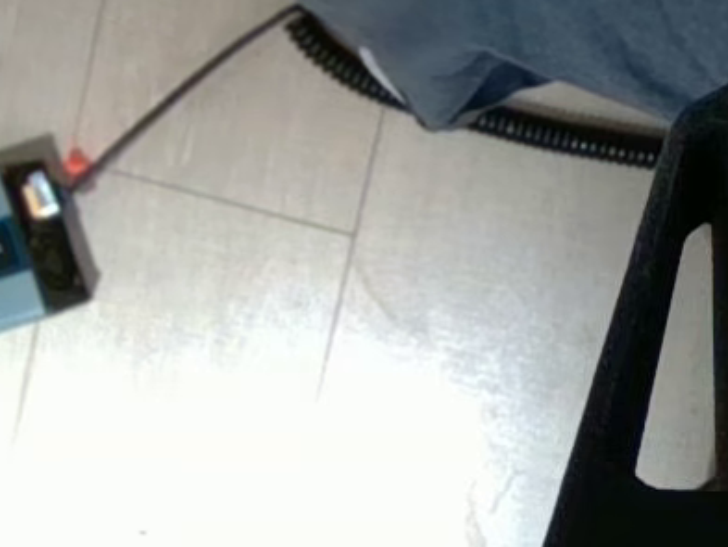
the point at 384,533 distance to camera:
33.0 inches
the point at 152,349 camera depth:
33.1 inches
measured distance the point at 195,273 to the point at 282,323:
2.5 inches
